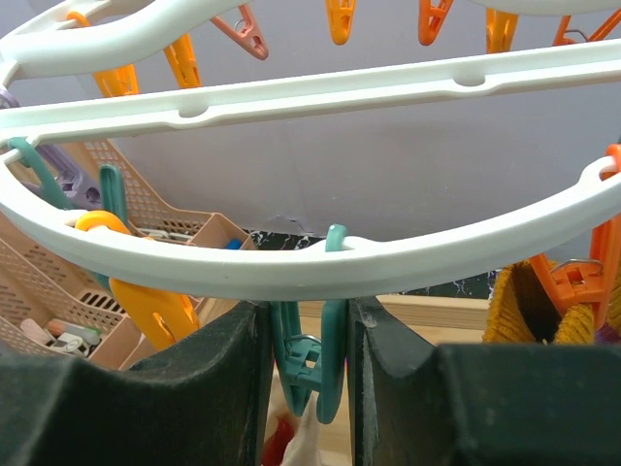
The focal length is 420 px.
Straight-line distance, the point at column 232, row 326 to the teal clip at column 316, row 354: 4.0 centimetres.
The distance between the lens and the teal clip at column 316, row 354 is 12.7 centimetres.
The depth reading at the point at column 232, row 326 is 9.6 centimetres.
